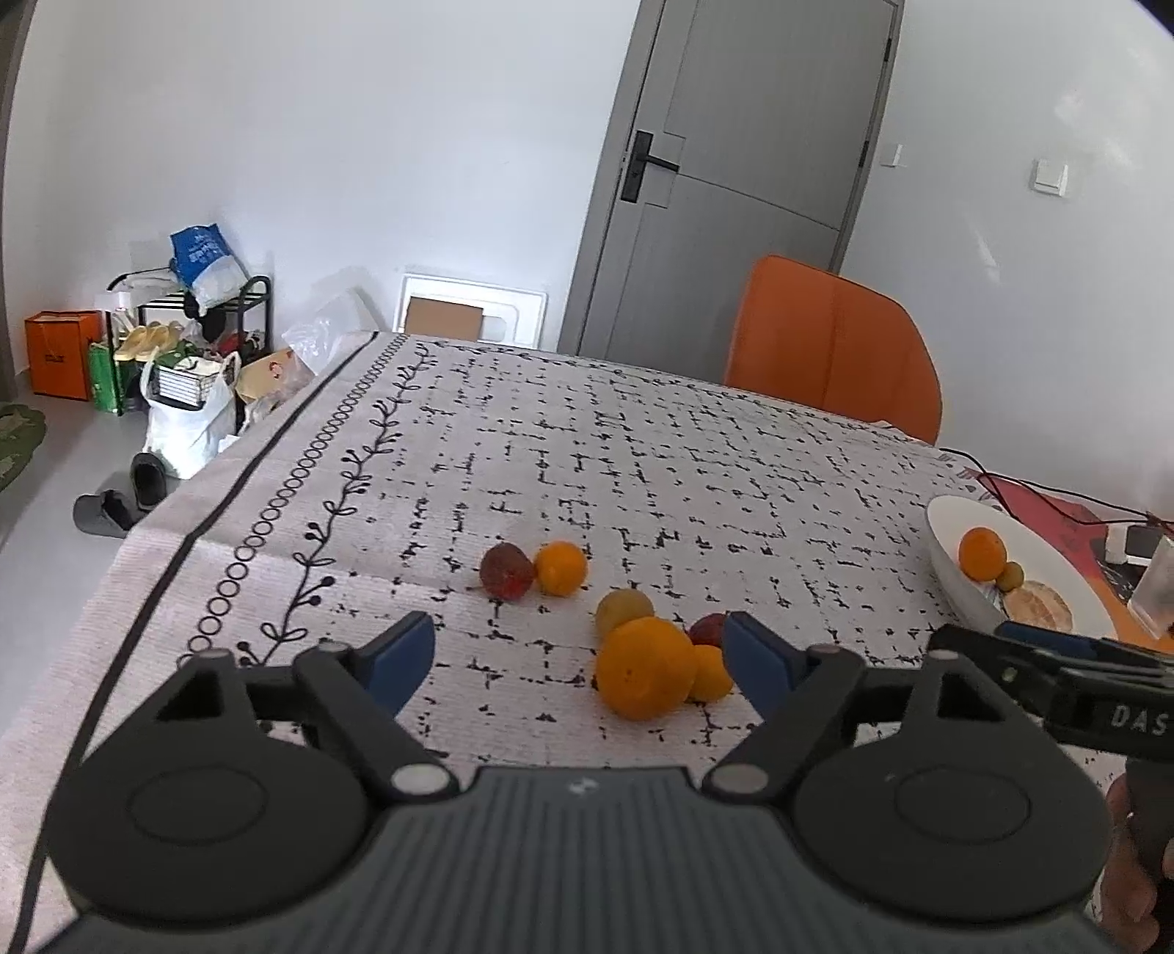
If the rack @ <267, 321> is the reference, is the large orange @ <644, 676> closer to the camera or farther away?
Closer
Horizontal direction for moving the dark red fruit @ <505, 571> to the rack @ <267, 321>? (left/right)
Left
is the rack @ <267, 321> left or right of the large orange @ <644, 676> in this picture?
Left
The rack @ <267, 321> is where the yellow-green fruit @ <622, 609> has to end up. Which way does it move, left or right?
Left
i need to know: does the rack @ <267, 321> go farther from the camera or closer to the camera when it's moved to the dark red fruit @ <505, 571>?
Closer
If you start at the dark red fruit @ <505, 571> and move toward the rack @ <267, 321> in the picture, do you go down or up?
Up
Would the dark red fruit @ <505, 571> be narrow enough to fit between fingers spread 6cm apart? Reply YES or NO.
YES
